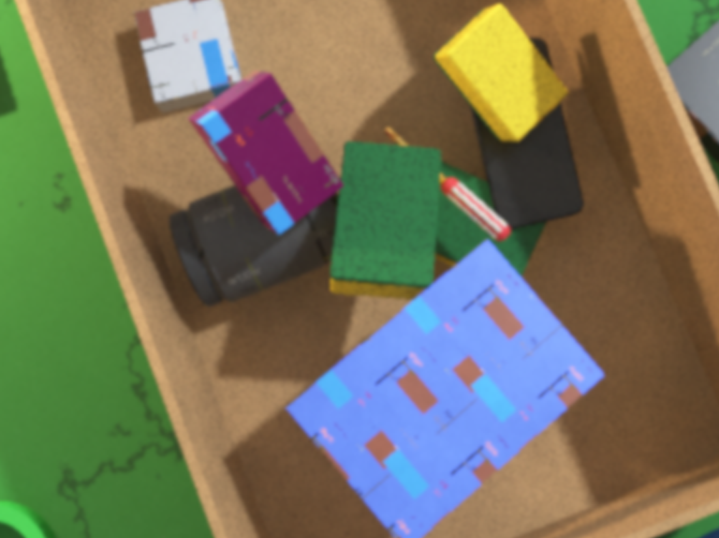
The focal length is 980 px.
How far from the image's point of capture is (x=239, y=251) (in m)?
0.753

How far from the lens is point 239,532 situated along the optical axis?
2.253 ft

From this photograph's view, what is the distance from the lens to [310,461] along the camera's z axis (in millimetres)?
809

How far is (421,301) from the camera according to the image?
0.694 m

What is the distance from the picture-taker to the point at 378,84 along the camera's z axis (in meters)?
0.856

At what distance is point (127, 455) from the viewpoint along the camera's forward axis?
0.819m

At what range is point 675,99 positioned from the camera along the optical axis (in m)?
0.673

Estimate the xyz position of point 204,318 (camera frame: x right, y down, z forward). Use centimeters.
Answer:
(-13.0, 4.2, 83.1)

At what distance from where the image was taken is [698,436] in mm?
801

